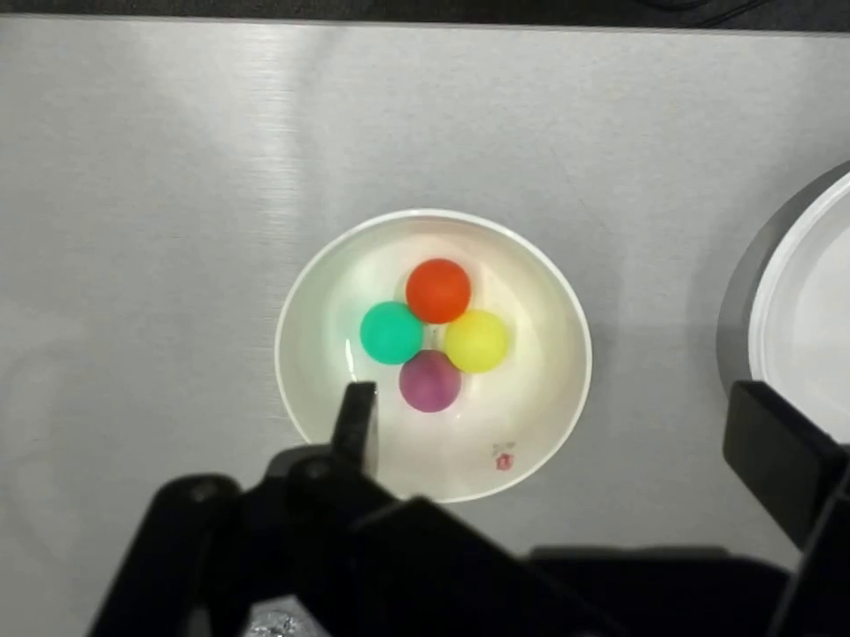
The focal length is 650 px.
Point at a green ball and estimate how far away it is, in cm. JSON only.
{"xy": [392, 333], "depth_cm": 38.9}
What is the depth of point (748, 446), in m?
0.149
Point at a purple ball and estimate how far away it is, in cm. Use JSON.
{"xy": [430, 381], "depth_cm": 40.0}
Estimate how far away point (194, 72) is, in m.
0.393
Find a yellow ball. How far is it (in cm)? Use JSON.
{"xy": [477, 342], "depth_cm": 38.8}
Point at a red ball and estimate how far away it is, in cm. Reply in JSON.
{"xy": [438, 290], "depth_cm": 37.9}
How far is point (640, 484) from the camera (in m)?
0.466
